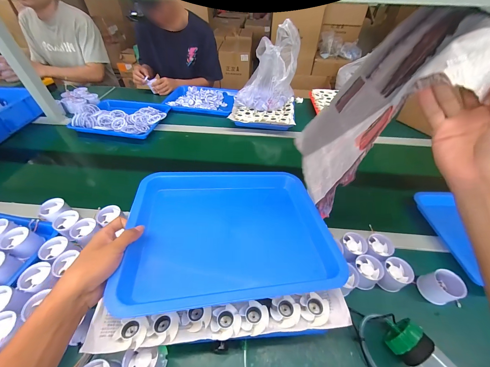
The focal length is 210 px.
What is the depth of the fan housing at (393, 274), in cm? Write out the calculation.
Endpoints: (401, 258), (390, 292)
Real span ≈ 7.3 cm
Apparent span = √((401 - 390)² + (292 - 258)²) = 36 px
Distance = focal length · real span / apparent span = 210 · 7.3 / 36 = 42.6 cm
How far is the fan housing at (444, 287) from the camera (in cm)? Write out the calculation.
Endpoints: (421, 294), (462, 279)
Real span ≈ 8.7 cm
Apparent span = √((462 - 421)² + (294 - 279)²) = 44 px
Distance = focal length · real span / apparent span = 210 · 8.7 / 44 = 41.5 cm
